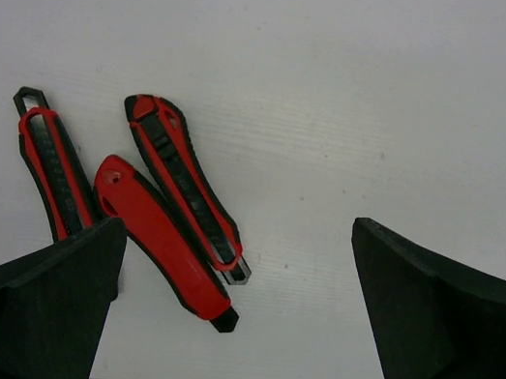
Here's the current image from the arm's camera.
Operator: Left or right of the gripper: the red-and-black utility knife seen at [158, 125]? Use a full sentence.
Robot: With the gripper as reference, the red-and-black utility knife seen at [158, 125] sits to the left.
Operator: right shift needed to reach the handle seen at [126, 195]? (yes/no)
Robot: no
Operator: Along the approach direction, how far must the gripper still advance to reach the handle seen at [126, 195]? Use a full sentence.
Robot: Only counting the approach direction, the handle seen at [126, 195] is forward of the fingertip plane by 76 millimeters.
